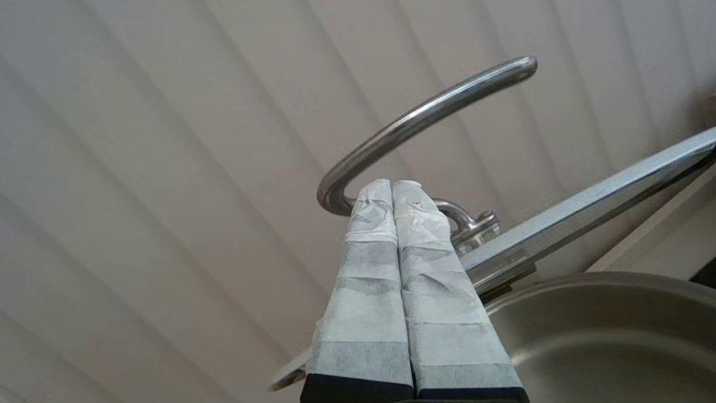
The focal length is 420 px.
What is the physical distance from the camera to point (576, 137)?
0.502m

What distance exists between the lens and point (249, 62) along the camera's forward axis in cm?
37.7

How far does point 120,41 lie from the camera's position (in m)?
0.344

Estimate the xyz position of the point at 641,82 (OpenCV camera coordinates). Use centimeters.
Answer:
(34.1, -14.2, 50.8)

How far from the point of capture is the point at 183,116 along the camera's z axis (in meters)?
0.371

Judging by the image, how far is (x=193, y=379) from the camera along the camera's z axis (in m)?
0.433

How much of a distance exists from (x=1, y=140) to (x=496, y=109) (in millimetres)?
457

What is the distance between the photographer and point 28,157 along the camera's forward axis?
34.4cm

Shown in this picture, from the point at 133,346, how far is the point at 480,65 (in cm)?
45.1

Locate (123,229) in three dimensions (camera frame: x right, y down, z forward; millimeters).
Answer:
(-212, 25, 378)

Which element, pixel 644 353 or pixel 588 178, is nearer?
pixel 644 353

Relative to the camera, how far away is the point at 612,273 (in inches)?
15.50

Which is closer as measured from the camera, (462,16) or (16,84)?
(16,84)

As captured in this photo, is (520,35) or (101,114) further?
(520,35)

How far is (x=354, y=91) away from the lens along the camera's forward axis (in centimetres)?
41.1

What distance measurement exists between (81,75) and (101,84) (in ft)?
0.050

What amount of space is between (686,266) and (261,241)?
0.474 meters

